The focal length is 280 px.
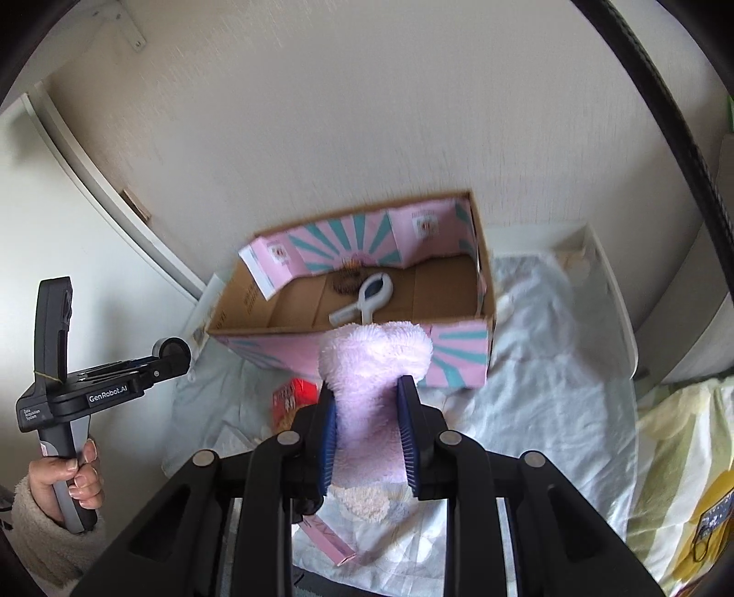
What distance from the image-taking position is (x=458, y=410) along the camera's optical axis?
24.2 cm

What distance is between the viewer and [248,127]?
258 millimetres

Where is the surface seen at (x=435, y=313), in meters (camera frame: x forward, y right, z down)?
(0.312, 0.080, 0.006)

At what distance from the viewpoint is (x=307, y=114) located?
244mm

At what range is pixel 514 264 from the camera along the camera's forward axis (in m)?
0.320

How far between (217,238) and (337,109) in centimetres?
29.1

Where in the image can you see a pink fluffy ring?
(374, 368)

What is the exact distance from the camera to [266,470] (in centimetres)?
6.2

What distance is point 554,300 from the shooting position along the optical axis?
10.83 inches

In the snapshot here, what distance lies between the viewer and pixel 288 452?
70 mm

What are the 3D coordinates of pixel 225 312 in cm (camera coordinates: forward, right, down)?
(33.5, -18.1, 0.5)

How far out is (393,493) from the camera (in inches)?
8.49

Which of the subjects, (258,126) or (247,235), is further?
(247,235)

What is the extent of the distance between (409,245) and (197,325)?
1.230 ft

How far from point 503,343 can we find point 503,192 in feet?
0.564

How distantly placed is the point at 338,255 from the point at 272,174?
0.464 ft

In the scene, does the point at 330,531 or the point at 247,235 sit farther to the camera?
the point at 247,235
